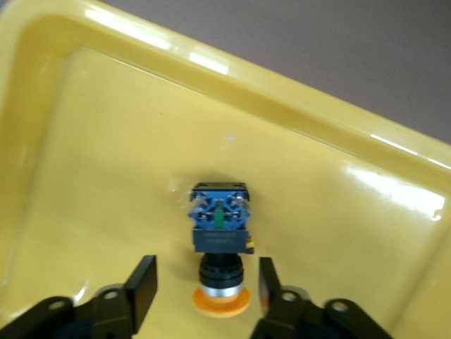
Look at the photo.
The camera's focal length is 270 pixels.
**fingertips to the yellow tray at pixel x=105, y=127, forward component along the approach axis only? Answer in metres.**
About 0.033 m.

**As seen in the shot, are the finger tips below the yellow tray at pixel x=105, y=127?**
Yes.

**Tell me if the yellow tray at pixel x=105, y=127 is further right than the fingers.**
No

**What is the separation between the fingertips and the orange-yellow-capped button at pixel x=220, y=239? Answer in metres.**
I estimate 0.019 m.

